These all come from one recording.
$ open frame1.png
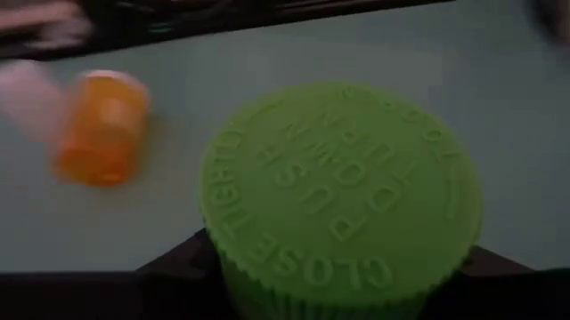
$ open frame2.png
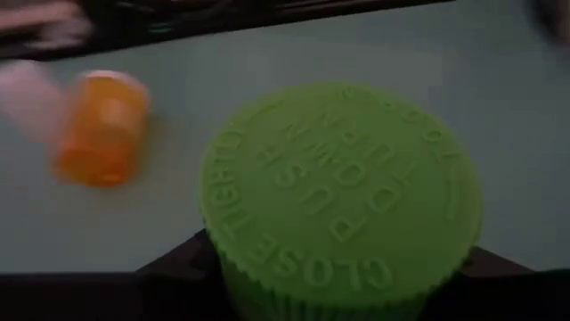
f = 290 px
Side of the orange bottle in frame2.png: left.
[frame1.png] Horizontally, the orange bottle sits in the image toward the left.
